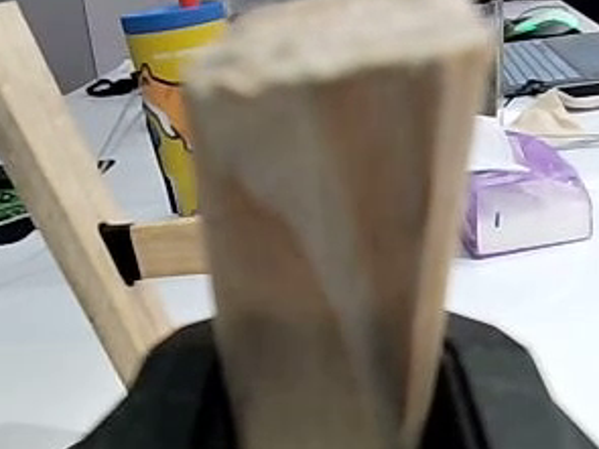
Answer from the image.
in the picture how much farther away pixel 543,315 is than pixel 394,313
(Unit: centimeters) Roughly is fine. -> Approx. 34 cm.
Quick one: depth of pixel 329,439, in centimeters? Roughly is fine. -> Approx. 7 cm.
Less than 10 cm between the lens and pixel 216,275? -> Yes.
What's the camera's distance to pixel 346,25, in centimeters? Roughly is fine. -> Approx. 6 cm.
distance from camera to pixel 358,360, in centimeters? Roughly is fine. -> Approx. 6 cm.
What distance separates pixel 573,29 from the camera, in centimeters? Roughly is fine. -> Approx. 118 cm.
